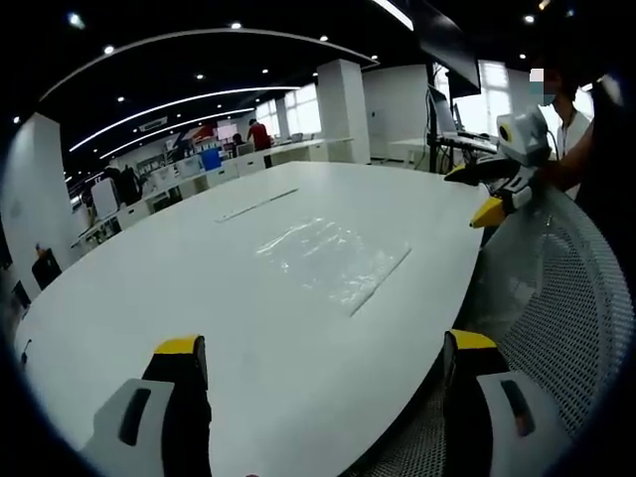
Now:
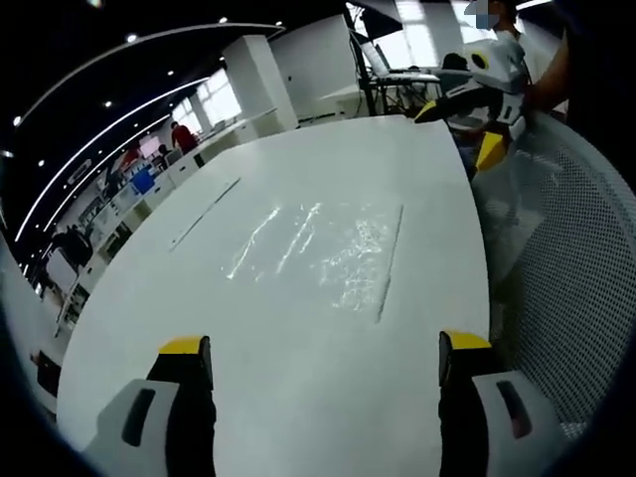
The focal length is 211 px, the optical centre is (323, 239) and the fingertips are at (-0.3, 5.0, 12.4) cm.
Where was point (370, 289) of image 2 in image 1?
[355, 295]
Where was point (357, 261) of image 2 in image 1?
[355, 275]
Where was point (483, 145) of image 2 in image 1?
[482, 206]
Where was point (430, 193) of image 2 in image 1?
[440, 245]
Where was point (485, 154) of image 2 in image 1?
[481, 213]
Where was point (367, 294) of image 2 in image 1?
[351, 297]
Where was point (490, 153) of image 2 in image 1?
[486, 213]
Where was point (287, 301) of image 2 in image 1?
[291, 285]
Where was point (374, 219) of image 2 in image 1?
[383, 251]
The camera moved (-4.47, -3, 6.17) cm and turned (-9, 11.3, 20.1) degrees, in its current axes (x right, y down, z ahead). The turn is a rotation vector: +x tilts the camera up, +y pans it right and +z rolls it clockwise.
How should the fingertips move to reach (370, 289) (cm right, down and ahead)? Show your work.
In image 1: (355, 295)
Lens distortion: small
Without the rotation = (355, 295) rotated by (9, -11.3, -20.1) degrees = (325, 254)
Shift in x = 325 - 370 = -45 px
Pixels from centre = 325 - 323 = 2 px
Depth = (focal length * move right - pixels from centre * move ahead) / shift = (211 * (-4.47) - 2 * 6.17) / (-45) = (-943.17 - 12.34) / (-45) = -955.51 / (-45) = 21.2 cm
Right of the camera ≈ 5.0 cm
Down from the camera ≈ 5.1 cm
From the fingertips = (right, down, depth) - fingertips = (5.0, 5.1, 21.2) - (-0.3, 5.0, 12.4) = (5.3, 0.1, 8.8) cm
Between the fingers? no
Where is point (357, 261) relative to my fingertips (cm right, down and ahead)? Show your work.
In image 1: (355, 275)
Lens distortion: small
Without the rotation = (355, 275) rotated by (9, -11.3, -20.1) degrees = (318, 236)
Shift in x = 318 - 357 = -39 px
Pixels from centre = 318 - 323 = -5 px
Depth = (focal length * move right - pixels from centre * move ahead) / shift = (211 * (-4.47) - (-5) * 6.17) / (-39) = (-943.17 - (-30.85)) / (-39) = -912.32 / (-39) = 23.4 cm
Right of the camera = (x - centre x) * depth / focal length = (357 - 323) * 23.4 / 211 = 3.8 cm
Down from the camera = (y - centre y) * depth / focal length = (261 - 239) * 23.4 / 211 = 2.4 cm
From the fingertips = (right, down, depth) - fingertips = (3.8, 2.4, 23.4) - (-0.3, 5.0, 12.4) = (4.1, -2.6, 11.0) cm
Between the fingers? no
